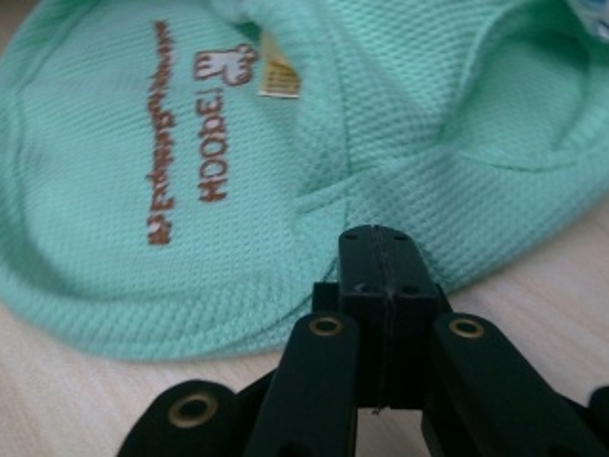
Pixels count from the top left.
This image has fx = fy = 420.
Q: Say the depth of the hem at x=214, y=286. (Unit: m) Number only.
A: 0.099
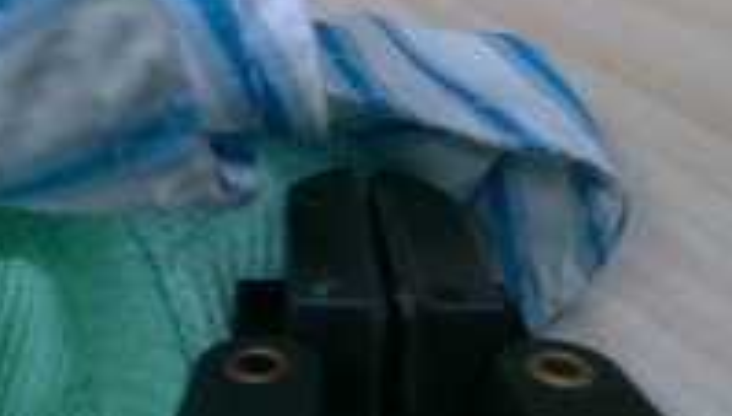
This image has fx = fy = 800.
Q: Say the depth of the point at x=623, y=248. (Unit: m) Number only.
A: 0.117
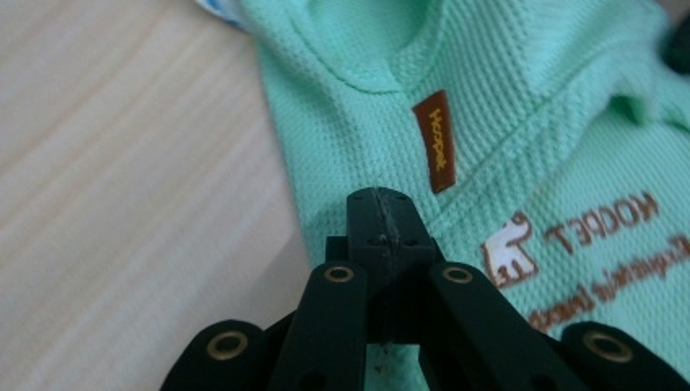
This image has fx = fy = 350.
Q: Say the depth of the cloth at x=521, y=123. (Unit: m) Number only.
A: 0.115
